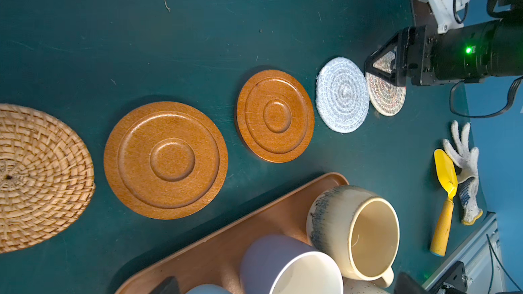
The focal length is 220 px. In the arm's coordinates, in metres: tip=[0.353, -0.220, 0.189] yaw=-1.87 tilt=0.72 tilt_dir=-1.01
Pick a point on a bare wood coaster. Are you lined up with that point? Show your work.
Bare wood coaster: pixel (166, 150)
Spot straight below the gripper: (210, 201)
Gap right in the picture ≈ -0.042 m
Gap up in the picture ≈ 0.050 m
Picture right, in the arm's axes = (cos(yaw), sin(yaw)) = (cos(-1.87), sin(-1.87)) = (-0.295, -0.956)
Picture up, in the arm's axes = (-sin(yaw), cos(yaw)) = (0.956, -0.295)
Move = gap right × picture right + gap up × picture up = -0.042 × (-0.295, -0.956) + 0.050 × (0.956, -0.295) = (0.060, 0.025) m
New position = tip + move = (0.353, -0.220) + (0.060, 0.025) = (0.413, -0.195) m
Length of the move = √(0.060² + 0.025²) = 0.065 m
Lined up (within 0.02 m)? 0.065 ≥ 0.02, so no
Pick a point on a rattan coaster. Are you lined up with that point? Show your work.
Rattan coaster: pixel (32, 185)
Spot straight below the gripper: (210, 201)
Gap right in the picture ≈ -0.135 m
Gap up in the picture ≈ 0.024 m
Picture right, in the arm's axes = (cos(yaw), sin(yaw)) = (cos(-1.87), sin(-1.87)) = (-0.295, -0.956)
Picture up, in the arm's axes = (-sin(yaw), cos(yaw)) = (0.956, -0.295)
Move = gap right × picture right + gap up × picture up = -0.135 × (-0.295, -0.956) + 0.024 × (0.956, -0.295) = (0.063, 0.122) m
New position = tip + move = (0.353, -0.220) + (0.063, 0.122) = (0.416, -0.098) m
Length of the move = √(0.063² + 0.122²) = 0.137 m
Lined up (within 0.02 m)? 0.137 ≥ 0.02, so no
